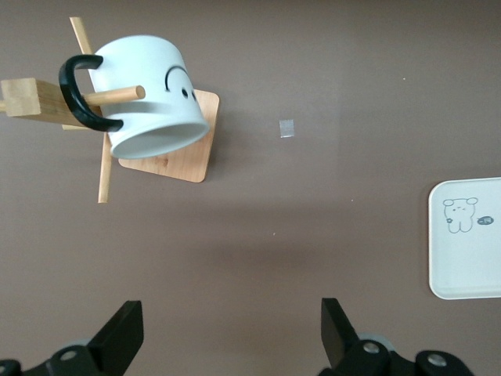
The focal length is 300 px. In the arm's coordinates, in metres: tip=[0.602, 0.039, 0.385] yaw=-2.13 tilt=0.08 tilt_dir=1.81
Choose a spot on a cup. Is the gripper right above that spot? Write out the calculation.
Cup: pixel (157, 124)
Spot straight below the gripper: (259, 193)
Error right in the image ≈ -0.077 m
Error up in the image ≈ 0.106 m
Image right, in the arm's axes = (cos(yaw), sin(yaw)) = (cos(-2.13), sin(-2.13)) = (-0.531, -0.848)
Image up, in the arm's axes = (-sin(yaw), cos(yaw)) = (0.848, -0.531)
Move = error right × image right + error up × image up = -0.077 × (-0.531, -0.848) + 0.106 × (0.848, -0.531) = (0.131, 0.009) m
Goal = tip + move = (0.602, 0.039) + (0.131, 0.009) = (0.733, 0.048) m
Length of the move = √(0.131² + 0.009²) = 0.131 m
Lined up (within 0.02 m)? 0.131 ≥ 0.02, so no
